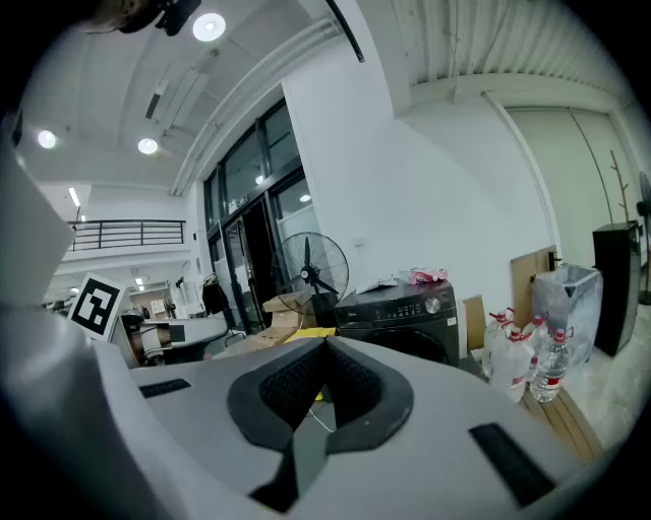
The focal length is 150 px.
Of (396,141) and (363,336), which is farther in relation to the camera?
(396,141)

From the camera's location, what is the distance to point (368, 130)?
130.3 centimetres

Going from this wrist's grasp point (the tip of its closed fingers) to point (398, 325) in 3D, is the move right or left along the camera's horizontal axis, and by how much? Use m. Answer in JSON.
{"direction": "right", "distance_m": 0.335}

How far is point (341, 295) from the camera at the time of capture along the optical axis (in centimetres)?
134.6

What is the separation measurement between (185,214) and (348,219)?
5393mm

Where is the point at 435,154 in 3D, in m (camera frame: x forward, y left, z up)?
(1.059, -1.002, 0.985)

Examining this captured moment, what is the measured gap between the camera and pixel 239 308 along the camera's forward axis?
3002mm

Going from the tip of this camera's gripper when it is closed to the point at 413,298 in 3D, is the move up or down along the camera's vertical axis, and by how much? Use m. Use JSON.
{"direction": "down", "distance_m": 0.103}

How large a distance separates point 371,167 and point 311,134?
965 millimetres

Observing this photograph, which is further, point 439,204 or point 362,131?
point 362,131

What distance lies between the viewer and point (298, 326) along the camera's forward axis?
162.7 centimetres

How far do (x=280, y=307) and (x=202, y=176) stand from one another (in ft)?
15.236

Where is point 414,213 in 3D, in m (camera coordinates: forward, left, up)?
(1.218, -0.779, 0.428)

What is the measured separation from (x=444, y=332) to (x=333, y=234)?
130.1cm

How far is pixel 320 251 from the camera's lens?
4.624ft

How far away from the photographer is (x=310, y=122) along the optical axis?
1606mm

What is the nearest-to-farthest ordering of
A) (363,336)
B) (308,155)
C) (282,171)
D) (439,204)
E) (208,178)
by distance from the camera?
(363,336) < (439,204) < (308,155) < (282,171) < (208,178)

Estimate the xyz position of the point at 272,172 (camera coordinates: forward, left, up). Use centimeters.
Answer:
(246.8, 98.3, 163.5)

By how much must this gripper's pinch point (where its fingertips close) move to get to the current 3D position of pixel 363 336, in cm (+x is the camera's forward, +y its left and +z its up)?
(62.3, -19.7, -32.9)

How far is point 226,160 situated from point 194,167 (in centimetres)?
110.7

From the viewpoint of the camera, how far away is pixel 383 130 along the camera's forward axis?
1.234m

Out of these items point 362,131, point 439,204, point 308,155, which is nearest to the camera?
point 439,204

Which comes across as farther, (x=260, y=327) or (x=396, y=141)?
(x=260, y=327)

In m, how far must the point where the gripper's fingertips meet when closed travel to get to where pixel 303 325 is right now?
1.693

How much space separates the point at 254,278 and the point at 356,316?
240.8 cm

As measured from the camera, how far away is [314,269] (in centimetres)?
143.6

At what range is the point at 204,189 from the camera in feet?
11.795
